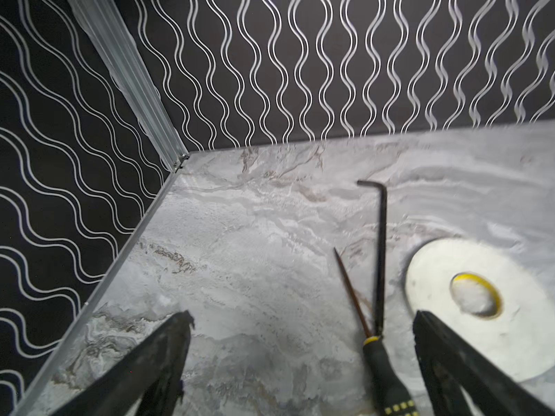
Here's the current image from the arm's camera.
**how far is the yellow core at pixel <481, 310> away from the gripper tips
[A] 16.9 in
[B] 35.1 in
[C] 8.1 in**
C

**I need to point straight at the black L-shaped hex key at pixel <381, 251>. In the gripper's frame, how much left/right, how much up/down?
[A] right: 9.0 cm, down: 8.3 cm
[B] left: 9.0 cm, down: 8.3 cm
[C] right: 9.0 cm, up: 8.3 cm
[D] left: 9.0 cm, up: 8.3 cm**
A

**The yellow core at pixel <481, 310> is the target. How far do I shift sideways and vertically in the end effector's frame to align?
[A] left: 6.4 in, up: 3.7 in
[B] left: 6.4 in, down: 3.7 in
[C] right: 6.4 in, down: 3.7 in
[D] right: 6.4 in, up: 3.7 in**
C

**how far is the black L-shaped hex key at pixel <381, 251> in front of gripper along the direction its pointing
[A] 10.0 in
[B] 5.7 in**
B

